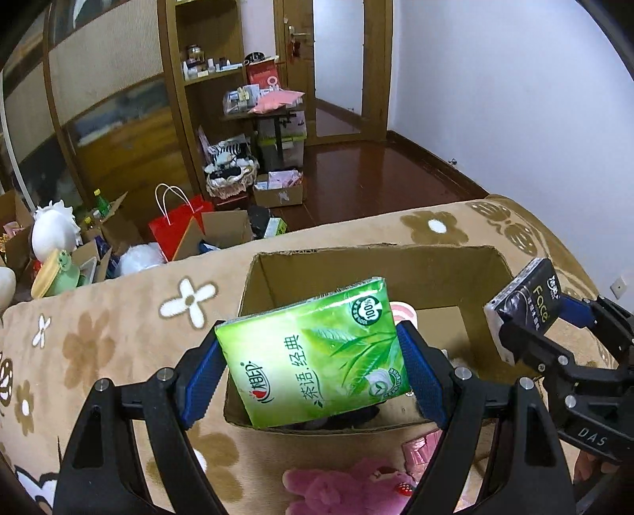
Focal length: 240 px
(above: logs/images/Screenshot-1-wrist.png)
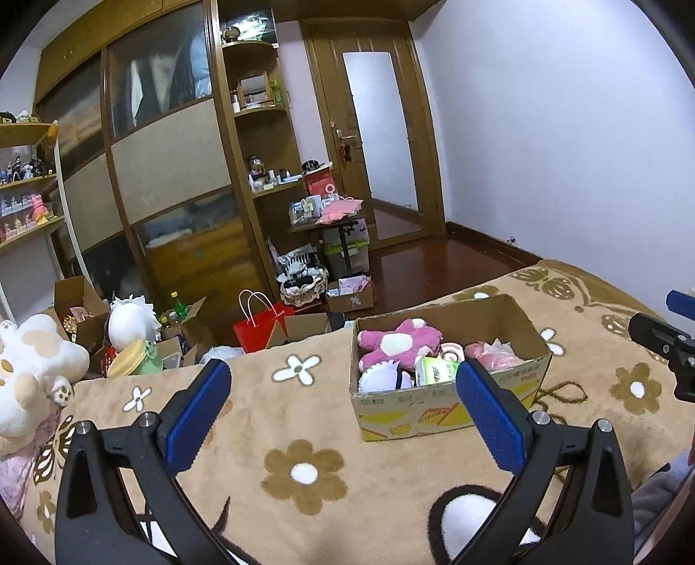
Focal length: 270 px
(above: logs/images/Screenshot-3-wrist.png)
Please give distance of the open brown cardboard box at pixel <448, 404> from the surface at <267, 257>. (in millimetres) 1251 mm
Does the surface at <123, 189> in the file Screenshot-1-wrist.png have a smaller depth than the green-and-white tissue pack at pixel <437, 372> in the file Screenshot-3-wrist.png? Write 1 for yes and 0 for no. 0
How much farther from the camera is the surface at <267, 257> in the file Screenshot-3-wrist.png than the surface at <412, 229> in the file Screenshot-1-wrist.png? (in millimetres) 989 mm
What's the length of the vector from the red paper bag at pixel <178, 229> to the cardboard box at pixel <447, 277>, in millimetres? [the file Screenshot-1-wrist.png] 746 mm
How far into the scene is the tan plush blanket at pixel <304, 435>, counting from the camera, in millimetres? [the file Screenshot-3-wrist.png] 342 mm
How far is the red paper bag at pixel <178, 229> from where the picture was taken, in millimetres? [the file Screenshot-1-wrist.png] 695 mm
